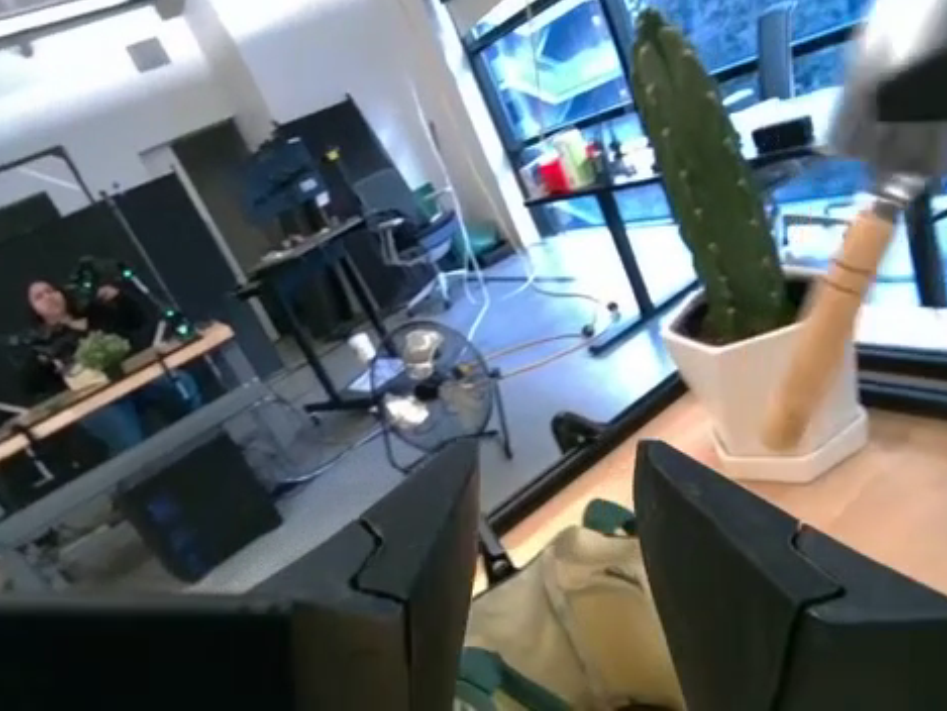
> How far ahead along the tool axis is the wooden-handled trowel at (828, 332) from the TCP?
Close to 11.9 cm.
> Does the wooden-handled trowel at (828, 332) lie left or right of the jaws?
It's right for the wooden-handled trowel at (828, 332).
